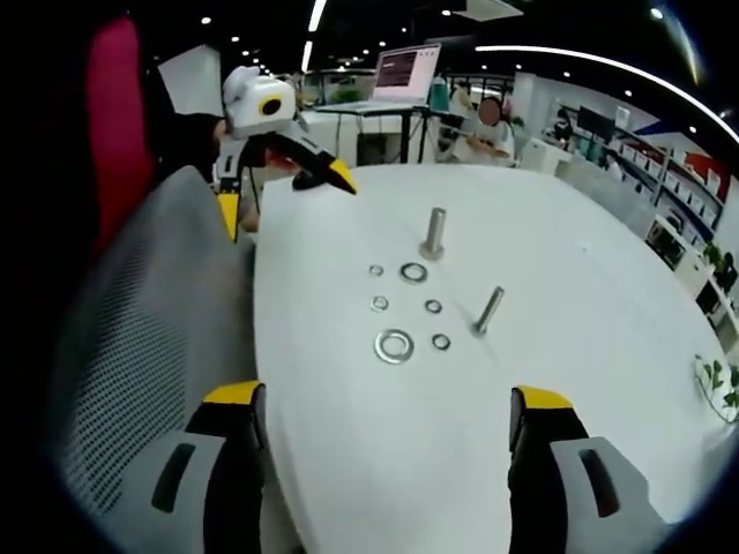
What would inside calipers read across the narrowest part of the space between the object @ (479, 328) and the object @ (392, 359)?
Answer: 6.4 cm
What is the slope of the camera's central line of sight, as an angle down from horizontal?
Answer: 42°
